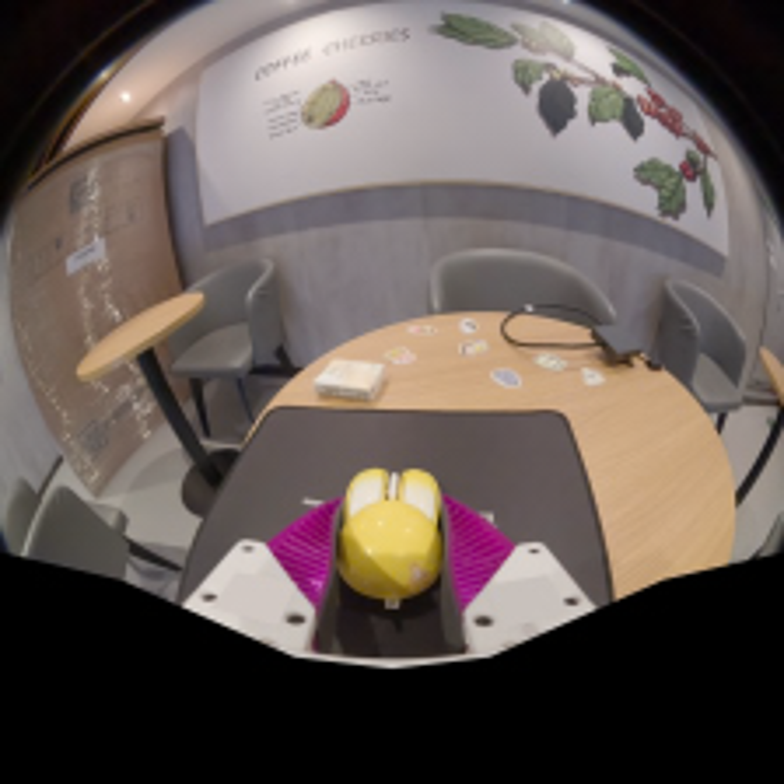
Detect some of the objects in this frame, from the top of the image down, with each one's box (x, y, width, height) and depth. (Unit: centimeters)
- gray chair: [430, 248, 186, 78]; 102.3 cm
- gray chair: [168, 259, 130, 179]; 147.7 cm
- black cable with adapter: [500, 304, 162, 67]; 31.4 cm
- small sticker: [458, 340, 32, 17]; 39.1 cm
- small sticker: [385, 346, 31, 18]; 39.2 cm
- small sticker: [536, 354, 31, 17]; 35.2 cm
- white small box: [315, 360, 70, 42]; 32.6 cm
- small sticker: [490, 368, 32, 20]; 33.4 cm
- small sticker: [581, 368, 25, 17]; 32.1 cm
- black desk mat: [178, 410, 434, 248]; 22.1 cm

